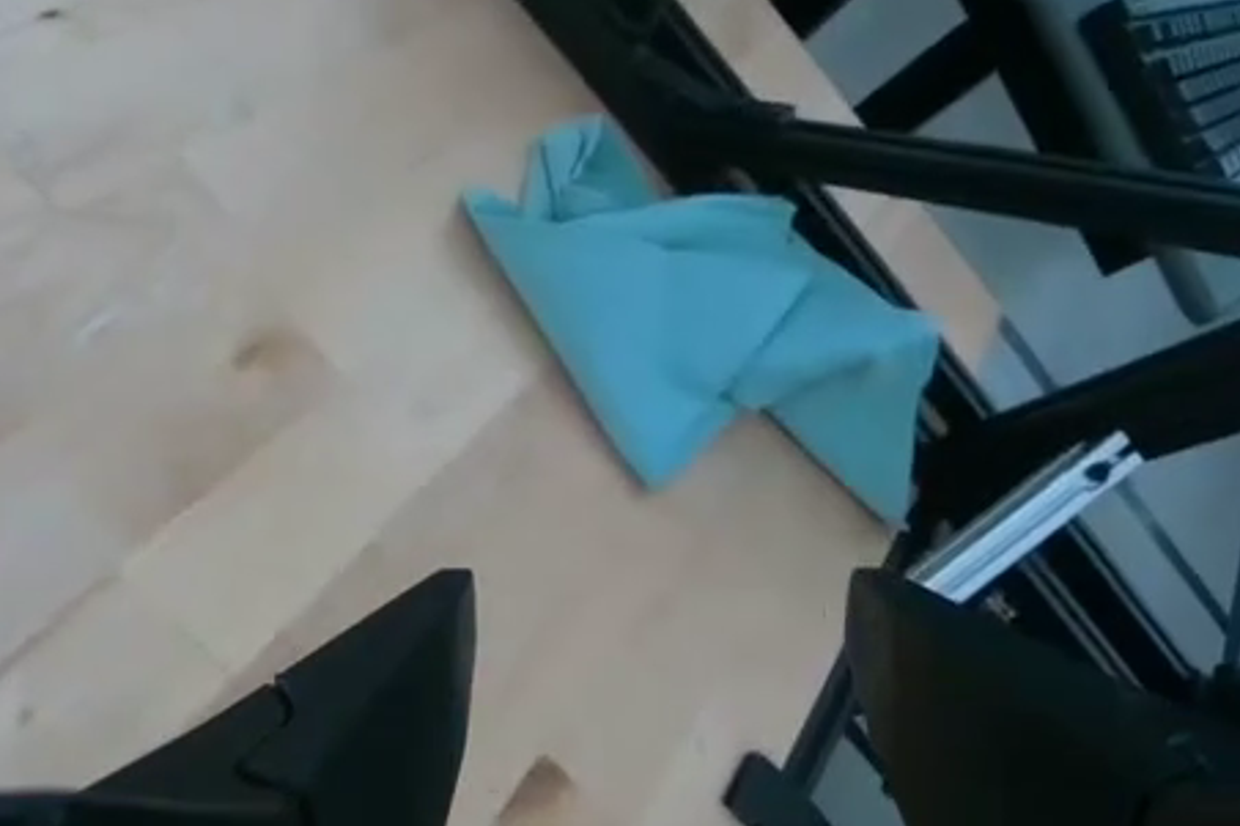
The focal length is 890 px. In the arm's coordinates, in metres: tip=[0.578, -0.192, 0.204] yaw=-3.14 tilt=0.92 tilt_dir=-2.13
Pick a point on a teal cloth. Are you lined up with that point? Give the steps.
Teal cloth: pixel (706, 325)
Where the gripper would land if lowered straight down: (239, 737)
Error right in the image ≈ 0.147 m
Error up in the image ≈ 0.165 m
Image right, in the arm's axes = (cos(yaw), sin(yaw)) = (cos(-3.14), sin(-3.14)) = (-1.000, -0.002)
Image up, in the arm's axes = (-sin(yaw), cos(yaw)) = (0.002, -1.000)
Move = error right * image right + error up * image up = 0.147 * (-1.000, -0.002) + 0.165 * (0.002, -1.000) = (-0.147, -0.165) m
Goal = tip + move = (0.578, -0.192) + (-0.147, -0.165) = (0.431, -0.357) m
Length of the move = sqrt((-0.147)^2 + (-0.165)^2) = 0.221 m
Lined up (within 0.02 m)? 0.221 >= 0.02, so no
